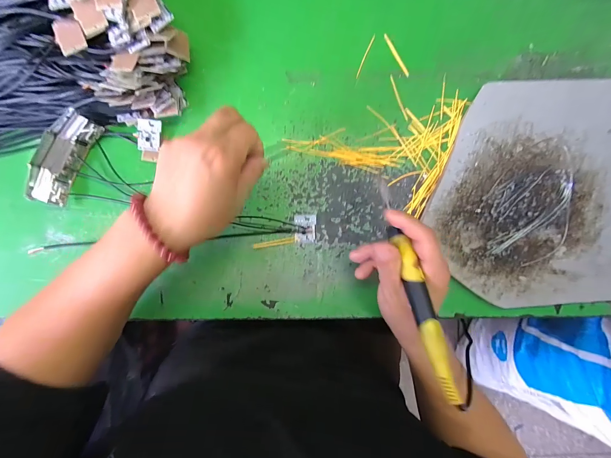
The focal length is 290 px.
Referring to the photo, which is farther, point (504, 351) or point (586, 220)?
point (504, 351)

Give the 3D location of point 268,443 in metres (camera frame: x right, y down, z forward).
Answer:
(-0.041, 0.237, 0.323)

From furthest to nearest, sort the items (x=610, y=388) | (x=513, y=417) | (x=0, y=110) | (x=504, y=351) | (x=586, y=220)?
(x=513, y=417) > (x=504, y=351) > (x=610, y=388) > (x=586, y=220) > (x=0, y=110)

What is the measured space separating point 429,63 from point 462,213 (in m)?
0.181

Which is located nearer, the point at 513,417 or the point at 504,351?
the point at 504,351

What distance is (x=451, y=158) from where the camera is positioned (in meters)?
0.336

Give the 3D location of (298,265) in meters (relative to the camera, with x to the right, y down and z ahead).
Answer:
(-0.008, 0.041, 0.332)

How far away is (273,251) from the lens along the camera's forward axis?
12.97 inches

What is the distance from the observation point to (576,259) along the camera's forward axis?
0.335m

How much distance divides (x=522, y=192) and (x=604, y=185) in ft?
0.339

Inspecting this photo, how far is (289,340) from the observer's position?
366 mm

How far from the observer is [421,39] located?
0.342m

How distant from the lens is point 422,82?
34.3 cm

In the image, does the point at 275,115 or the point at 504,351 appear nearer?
the point at 275,115

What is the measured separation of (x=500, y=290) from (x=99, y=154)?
0.467m

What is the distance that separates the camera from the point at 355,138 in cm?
33.6

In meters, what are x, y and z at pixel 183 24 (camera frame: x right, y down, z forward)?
(-0.139, -0.232, 0.330)

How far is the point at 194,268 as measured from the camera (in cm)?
32.8

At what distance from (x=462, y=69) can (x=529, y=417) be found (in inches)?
50.67

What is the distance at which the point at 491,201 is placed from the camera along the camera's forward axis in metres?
0.329

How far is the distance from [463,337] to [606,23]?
928mm

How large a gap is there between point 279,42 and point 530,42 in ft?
0.994

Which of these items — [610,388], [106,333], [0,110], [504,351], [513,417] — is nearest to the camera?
[106,333]
